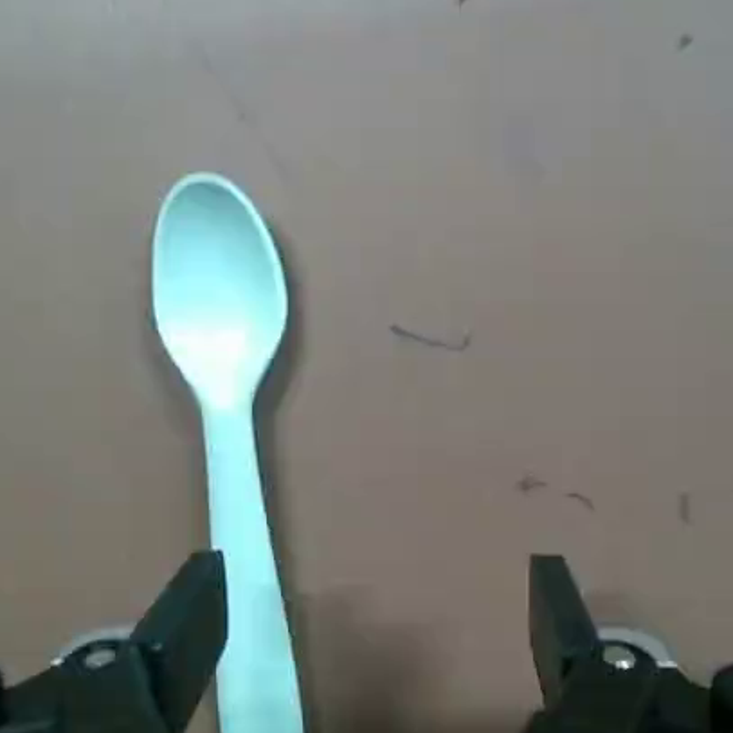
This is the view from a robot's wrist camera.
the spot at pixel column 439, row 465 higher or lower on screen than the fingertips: higher
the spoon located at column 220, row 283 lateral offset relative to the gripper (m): left: 0.042
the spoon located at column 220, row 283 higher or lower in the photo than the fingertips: higher
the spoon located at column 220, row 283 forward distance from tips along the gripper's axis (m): 0.027
